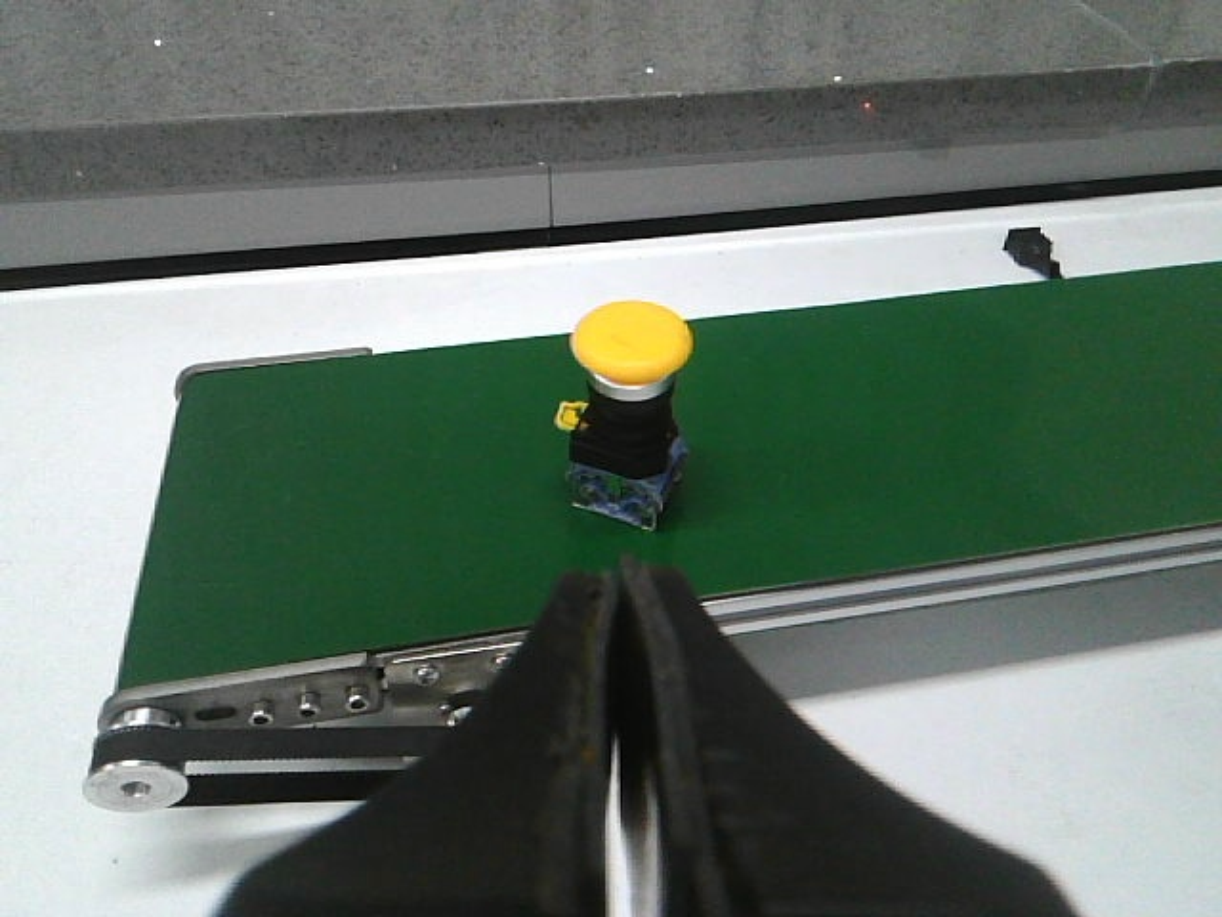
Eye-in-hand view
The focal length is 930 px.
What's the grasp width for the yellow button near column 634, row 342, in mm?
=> 37 millimeters
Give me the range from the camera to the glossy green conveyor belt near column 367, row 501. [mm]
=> 340 millimeters
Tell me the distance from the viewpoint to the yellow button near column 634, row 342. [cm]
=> 28.6 centimeters
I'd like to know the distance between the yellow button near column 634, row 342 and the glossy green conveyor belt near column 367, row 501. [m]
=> 0.122 meters
